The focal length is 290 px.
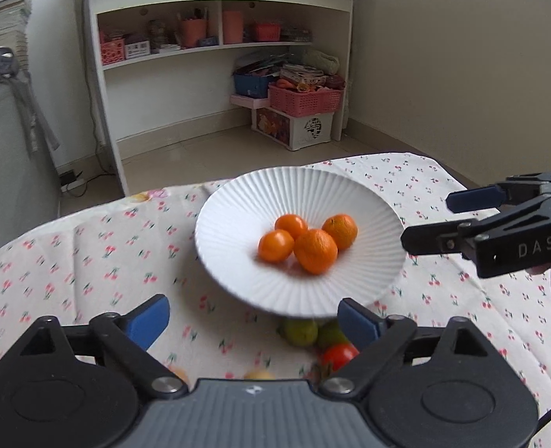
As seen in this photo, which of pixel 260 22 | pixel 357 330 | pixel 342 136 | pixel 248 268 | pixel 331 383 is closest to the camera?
pixel 331 383

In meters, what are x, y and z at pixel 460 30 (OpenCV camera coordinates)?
(0.680, -0.692, 0.711)

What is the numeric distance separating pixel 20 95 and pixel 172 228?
0.61 metres

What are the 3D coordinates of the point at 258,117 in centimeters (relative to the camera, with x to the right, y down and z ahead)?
(-7.7, -51.0, 134.0)

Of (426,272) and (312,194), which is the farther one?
(312,194)

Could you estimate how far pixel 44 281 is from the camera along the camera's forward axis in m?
0.24

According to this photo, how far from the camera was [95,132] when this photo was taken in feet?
2.83

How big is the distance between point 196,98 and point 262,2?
0.57m

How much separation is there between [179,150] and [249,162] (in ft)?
1.09

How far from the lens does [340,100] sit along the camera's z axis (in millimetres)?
1188

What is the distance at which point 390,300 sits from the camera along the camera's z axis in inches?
10.34

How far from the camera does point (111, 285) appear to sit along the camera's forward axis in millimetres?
254

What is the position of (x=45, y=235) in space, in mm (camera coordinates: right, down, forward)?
(-292, 13, 288)

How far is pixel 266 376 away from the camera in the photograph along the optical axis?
0.607 feet

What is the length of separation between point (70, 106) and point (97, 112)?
7.50 inches

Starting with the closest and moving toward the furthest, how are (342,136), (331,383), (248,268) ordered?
(331,383) < (248,268) < (342,136)

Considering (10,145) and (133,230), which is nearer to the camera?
(133,230)

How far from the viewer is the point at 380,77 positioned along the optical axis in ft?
3.55

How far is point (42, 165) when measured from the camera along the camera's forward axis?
0.67m

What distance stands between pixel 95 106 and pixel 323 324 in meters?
0.97

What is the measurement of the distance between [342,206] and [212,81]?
114.7cm

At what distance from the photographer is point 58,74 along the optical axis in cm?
74.3

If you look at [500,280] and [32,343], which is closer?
[32,343]
